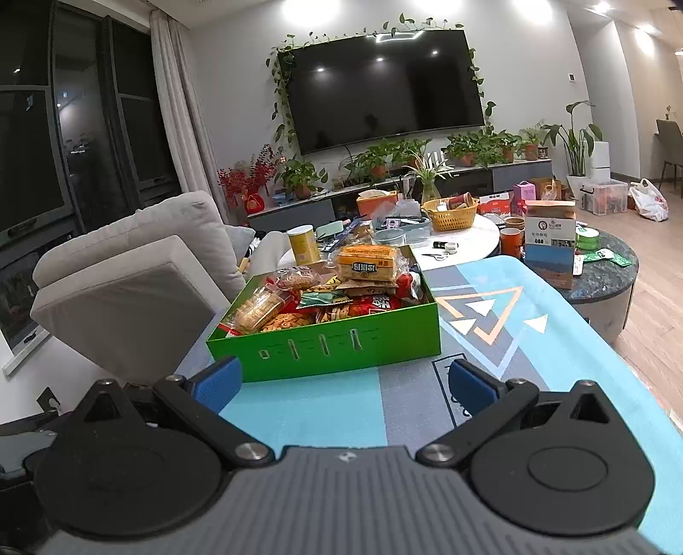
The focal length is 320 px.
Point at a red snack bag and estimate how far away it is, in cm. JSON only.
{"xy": [375, 301], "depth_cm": 38.3}
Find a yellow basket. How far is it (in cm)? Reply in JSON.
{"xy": [461, 218], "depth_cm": 98.1}
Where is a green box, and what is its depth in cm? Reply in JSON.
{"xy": [401, 334], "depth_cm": 34.1}
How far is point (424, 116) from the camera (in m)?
2.301
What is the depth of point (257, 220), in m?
2.412
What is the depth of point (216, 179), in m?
2.304
